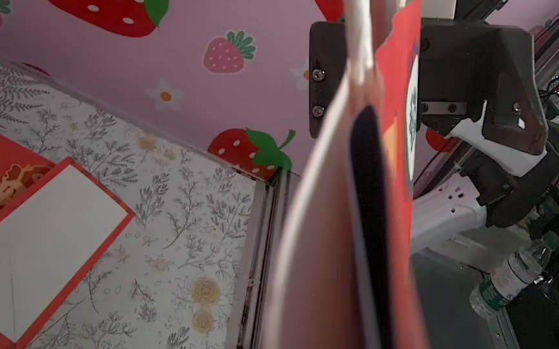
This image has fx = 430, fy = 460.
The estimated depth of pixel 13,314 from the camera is 0.511 meters.
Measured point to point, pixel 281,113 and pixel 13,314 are 0.433 meters apart.
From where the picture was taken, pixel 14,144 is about 0.635 meters away.
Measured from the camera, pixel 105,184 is 0.664 meters away.
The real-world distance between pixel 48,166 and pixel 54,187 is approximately 0.046 meters.
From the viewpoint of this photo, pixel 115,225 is 0.623 meters away.
